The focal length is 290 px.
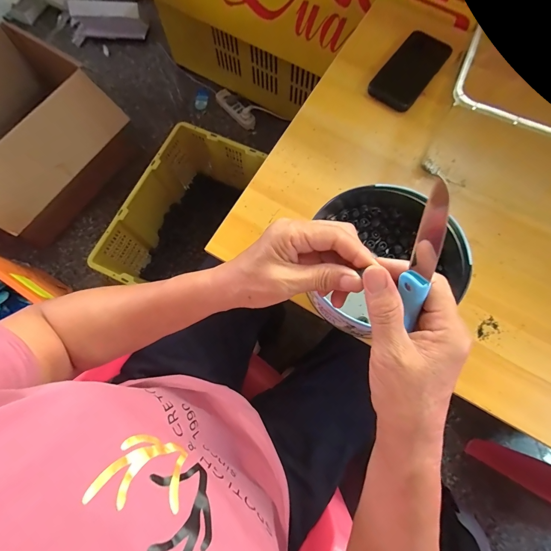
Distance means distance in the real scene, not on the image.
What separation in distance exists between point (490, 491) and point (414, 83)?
3.358 ft

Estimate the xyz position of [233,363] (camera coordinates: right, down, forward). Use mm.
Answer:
(-72, 152, 500)

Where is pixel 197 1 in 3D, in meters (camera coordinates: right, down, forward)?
(-0.281, -0.985, 1.047)

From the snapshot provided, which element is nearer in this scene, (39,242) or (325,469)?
(325,469)

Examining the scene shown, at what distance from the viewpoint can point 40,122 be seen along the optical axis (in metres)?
0.737

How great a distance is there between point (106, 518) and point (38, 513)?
0.034 m

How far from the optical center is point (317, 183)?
0.458 meters

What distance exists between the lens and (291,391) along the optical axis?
0.507m

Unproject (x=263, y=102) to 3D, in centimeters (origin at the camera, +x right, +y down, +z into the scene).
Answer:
(-4.4, -62.8, 105.6)

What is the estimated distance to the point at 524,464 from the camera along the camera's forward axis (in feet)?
2.276

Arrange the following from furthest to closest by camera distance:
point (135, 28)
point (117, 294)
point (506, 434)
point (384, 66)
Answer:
point (135, 28), point (506, 434), point (384, 66), point (117, 294)

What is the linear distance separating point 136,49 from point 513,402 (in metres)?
1.623

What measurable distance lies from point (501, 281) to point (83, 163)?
0.991m

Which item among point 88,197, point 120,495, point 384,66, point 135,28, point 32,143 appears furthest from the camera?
point 135,28

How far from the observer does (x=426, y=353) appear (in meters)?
0.197

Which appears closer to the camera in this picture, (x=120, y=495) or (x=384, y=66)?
(x=120, y=495)

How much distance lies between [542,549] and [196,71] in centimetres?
180.7

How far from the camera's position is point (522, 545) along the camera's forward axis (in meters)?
0.762

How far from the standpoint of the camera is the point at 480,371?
0.385 metres

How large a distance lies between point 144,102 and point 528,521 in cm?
183.2

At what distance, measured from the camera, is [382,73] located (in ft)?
1.599

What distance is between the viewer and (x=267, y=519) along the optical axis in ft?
0.770

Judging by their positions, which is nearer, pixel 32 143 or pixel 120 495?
pixel 120 495
